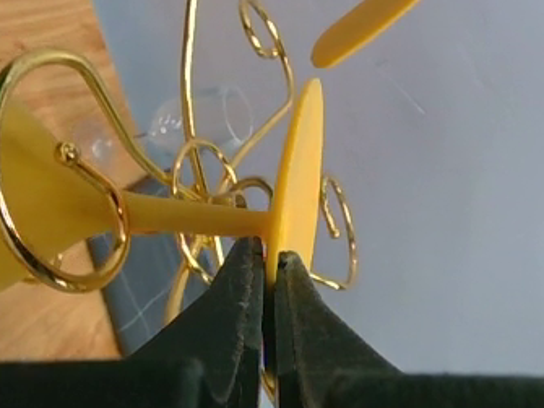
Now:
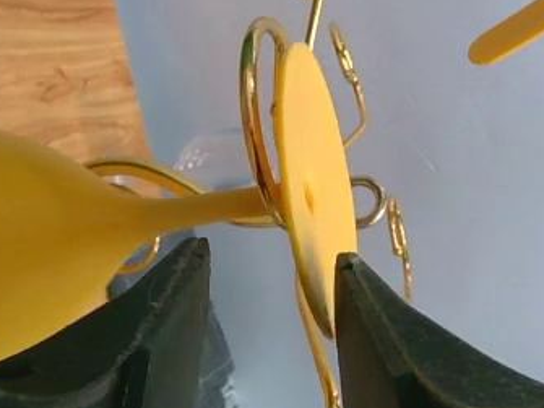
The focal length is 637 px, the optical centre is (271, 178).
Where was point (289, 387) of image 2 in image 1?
hidden
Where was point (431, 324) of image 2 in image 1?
on the gripper
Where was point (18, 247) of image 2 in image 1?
moved
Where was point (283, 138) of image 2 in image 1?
moved
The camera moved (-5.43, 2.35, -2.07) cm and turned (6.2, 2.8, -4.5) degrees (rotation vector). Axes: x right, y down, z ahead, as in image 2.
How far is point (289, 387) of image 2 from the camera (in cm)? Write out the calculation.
Match in image 1: hidden, so can't triangulate
Estimated depth ≈ 87.4 cm
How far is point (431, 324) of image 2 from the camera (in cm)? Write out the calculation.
Match in image 1: it moves with the camera, so can't triangulate
Estimated depth ≈ 9.7 cm
